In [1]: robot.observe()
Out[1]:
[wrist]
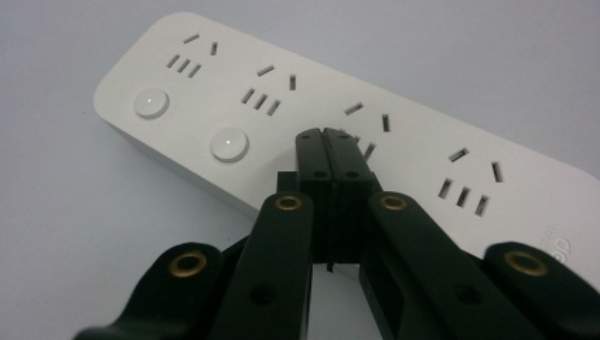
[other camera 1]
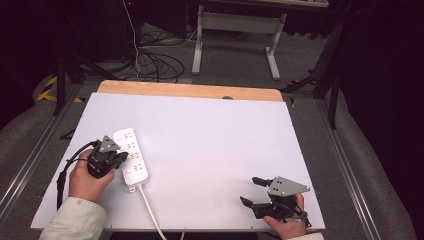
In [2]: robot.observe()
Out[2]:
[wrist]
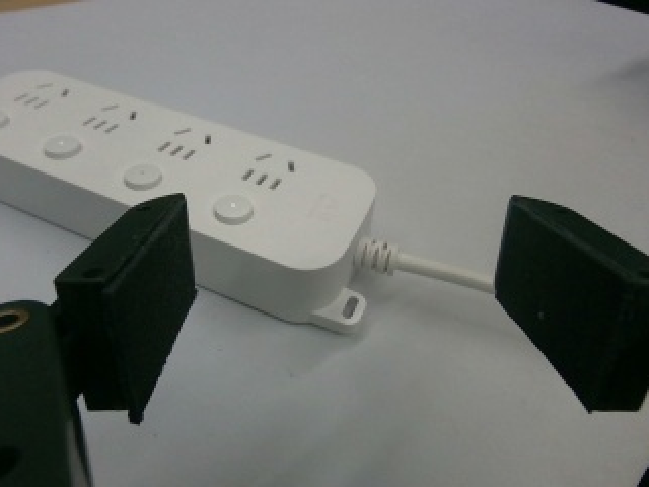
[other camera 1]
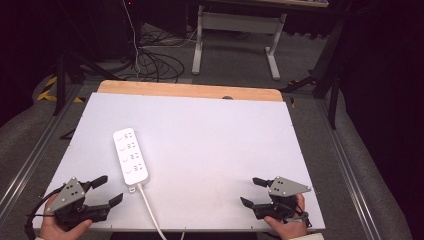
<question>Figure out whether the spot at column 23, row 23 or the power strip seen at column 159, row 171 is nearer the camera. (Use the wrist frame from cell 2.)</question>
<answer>power strip seen at column 159, row 171</answer>
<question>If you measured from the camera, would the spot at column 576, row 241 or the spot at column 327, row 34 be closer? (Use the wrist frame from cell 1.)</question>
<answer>spot at column 576, row 241</answer>
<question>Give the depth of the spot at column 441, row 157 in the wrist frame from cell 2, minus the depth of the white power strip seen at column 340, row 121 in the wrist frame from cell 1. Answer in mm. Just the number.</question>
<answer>147</answer>
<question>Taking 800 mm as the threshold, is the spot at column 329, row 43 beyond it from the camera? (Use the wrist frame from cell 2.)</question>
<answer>no</answer>
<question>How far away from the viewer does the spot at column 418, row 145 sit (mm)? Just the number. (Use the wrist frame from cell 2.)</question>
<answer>275</answer>
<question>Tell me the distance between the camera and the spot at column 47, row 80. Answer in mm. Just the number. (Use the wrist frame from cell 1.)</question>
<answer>187</answer>
